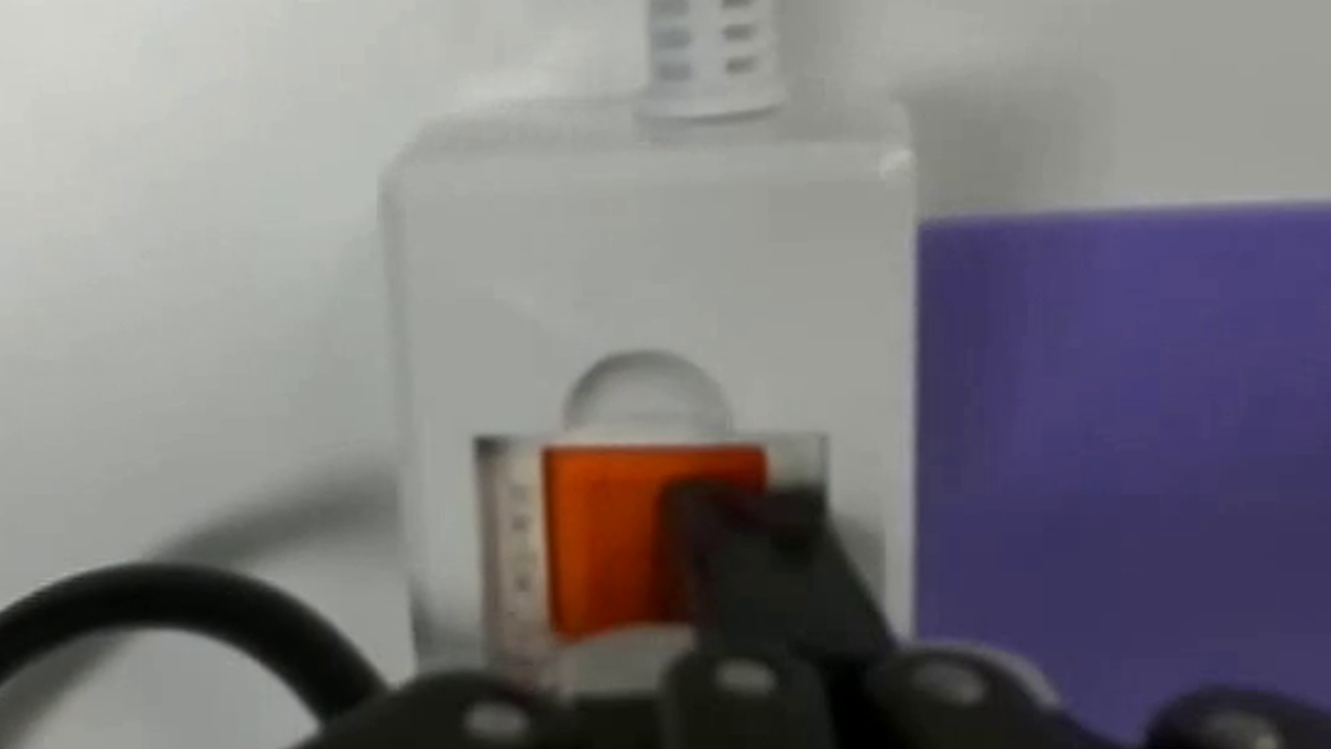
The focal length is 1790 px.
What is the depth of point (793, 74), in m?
0.193
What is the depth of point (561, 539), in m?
0.171
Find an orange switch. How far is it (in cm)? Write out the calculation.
Position in the image: (605, 478)
Edges: (654, 446), (654, 620)
Size in pixels = 620 − 446 = 174 px
Physical size ≈ 1.7 cm
Depth = focal length × physical size / size in pixels = 1790 × 1.7 / 174 = 17.5 cm
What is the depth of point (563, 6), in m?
0.194
